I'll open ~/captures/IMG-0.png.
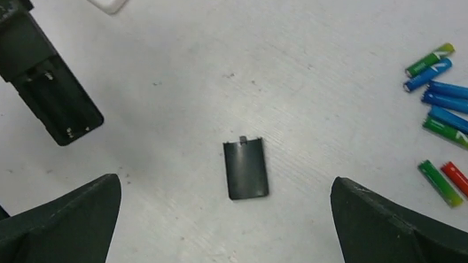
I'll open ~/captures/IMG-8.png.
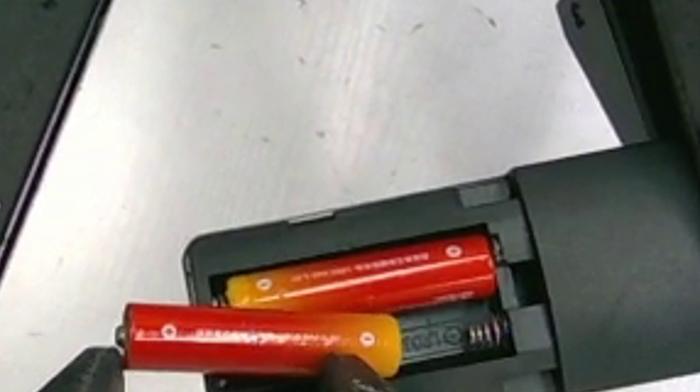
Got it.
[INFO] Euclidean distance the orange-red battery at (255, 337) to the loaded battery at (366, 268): 0.02 m
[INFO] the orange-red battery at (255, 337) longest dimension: 0.04 m
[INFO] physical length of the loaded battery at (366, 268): 0.04 m
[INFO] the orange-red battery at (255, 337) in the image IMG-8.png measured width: 0.01 m
